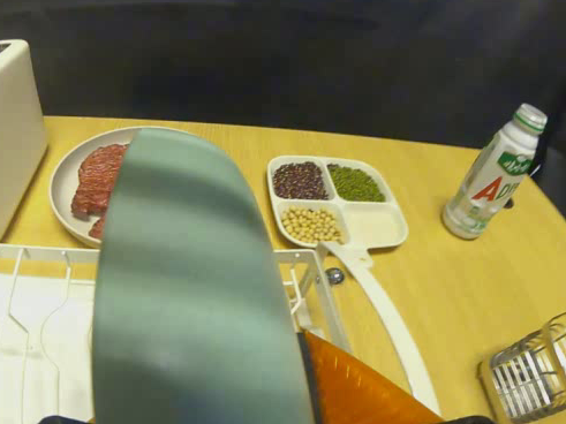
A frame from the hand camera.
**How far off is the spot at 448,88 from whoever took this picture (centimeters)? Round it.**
The depth is 71 centimeters.

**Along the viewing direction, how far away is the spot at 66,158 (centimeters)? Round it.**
About 37 centimeters.

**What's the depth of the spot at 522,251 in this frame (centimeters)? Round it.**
It's roughly 46 centimeters from the lens.

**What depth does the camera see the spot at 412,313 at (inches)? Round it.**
Roughly 14 inches from the viewpoint.

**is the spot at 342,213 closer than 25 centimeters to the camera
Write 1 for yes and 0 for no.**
0

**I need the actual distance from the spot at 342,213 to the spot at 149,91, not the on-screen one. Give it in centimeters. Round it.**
Just about 40 centimeters.

